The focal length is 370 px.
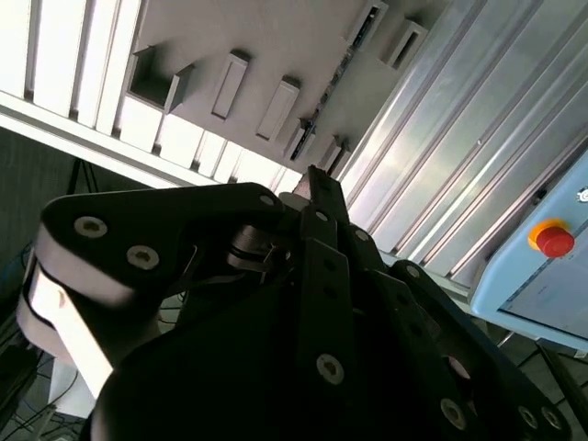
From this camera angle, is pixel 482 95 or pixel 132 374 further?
pixel 482 95

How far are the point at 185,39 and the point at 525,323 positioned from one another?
0.466m

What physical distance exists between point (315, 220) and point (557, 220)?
32.9 centimetres

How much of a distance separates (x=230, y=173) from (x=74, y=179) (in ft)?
3.215

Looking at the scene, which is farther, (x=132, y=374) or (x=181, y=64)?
(x=181, y=64)

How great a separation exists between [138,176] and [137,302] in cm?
33.1

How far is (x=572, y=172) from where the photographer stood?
1.052 ft

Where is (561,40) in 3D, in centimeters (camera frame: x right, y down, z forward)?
(21.8, -14.3, 29.1)

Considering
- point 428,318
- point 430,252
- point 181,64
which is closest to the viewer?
point 428,318

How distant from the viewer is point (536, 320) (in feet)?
1.376

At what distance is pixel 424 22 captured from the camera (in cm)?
28.5

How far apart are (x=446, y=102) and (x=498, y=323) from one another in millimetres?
271

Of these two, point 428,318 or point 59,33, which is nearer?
point 428,318

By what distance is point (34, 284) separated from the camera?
3.12 inches

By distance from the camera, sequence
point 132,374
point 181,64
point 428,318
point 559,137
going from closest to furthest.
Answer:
point 132,374
point 428,318
point 181,64
point 559,137

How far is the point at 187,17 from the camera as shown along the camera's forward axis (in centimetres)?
28.7

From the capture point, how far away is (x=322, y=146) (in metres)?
0.342

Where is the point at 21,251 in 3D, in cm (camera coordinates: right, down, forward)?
(-112.2, 13.9, 148.7)

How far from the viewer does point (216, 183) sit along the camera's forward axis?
0.374 meters

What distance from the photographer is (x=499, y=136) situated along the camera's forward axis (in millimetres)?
336

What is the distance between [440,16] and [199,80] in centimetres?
20.3

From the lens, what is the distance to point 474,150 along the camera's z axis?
344 mm

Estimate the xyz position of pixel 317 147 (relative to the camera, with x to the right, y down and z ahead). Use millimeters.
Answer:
(23, -66, 343)
